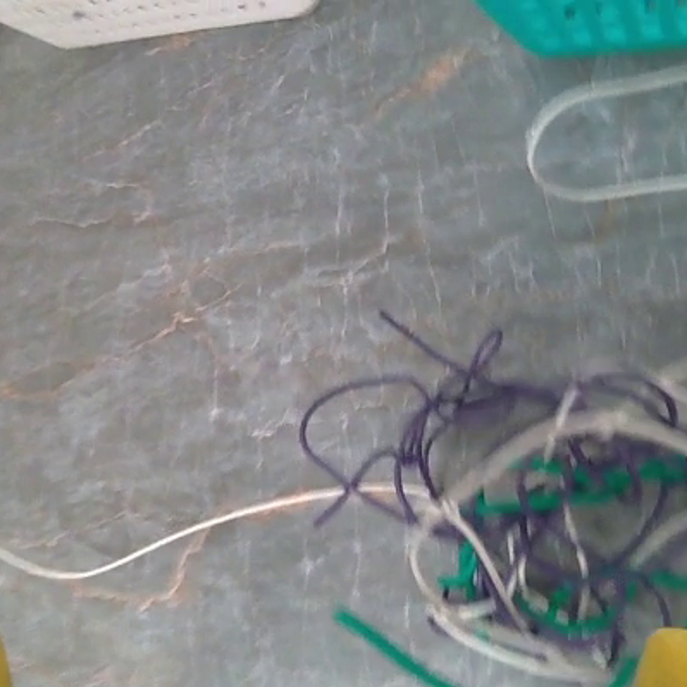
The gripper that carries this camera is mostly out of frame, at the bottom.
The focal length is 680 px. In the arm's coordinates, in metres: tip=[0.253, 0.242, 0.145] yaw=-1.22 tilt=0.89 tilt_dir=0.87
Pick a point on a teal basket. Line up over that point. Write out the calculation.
Teal basket: pixel (586, 33)
Where the gripper would land: (552, 630)
Offset right in the picture ≈ 0.034 m
Offset up in the picture ≈ 0.183 m
Picture right, in the arm's axes = (cos(yaw), sin(yaw)) = (cos(-1.22), sin(-1.22)) = (0.344, -0.939)
Picture up, in the arm's axes = (-sin(yaw), cos(yaw)) = (0.939, 0.344)
Move = offset right × picture right + offset up × picture up = 0.034 × (0.344, -0.939) + 0.183 × (0.939, 0.344) = (0.184, 0.031) m
Goal = tip + move = (0.253, 0.242) + (0.184, 0.031) = (0.437, 0.273) m
Distance to move = √(0.184² + 0.031²) = 0.187 m
Already lined up (within 0.02 m)? 0.187 ≥ 0.02, so no
